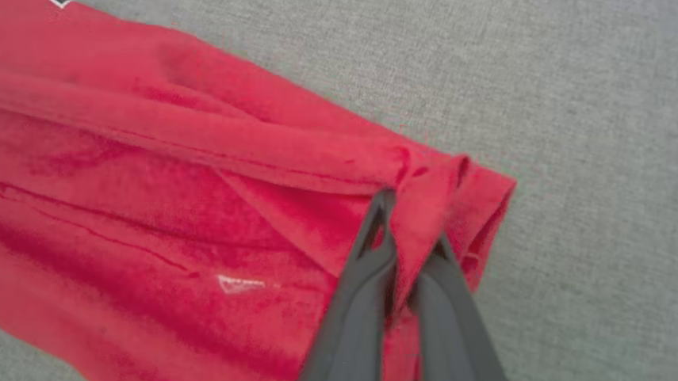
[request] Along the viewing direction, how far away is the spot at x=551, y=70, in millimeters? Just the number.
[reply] 153
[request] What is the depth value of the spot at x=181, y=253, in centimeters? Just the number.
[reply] 16.5
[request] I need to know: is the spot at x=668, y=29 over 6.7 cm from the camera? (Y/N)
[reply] Y
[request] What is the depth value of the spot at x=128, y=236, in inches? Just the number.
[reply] 6.8
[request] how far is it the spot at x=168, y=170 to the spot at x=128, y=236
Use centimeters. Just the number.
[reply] 3.2
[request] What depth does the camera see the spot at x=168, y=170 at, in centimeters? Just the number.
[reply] 17.0
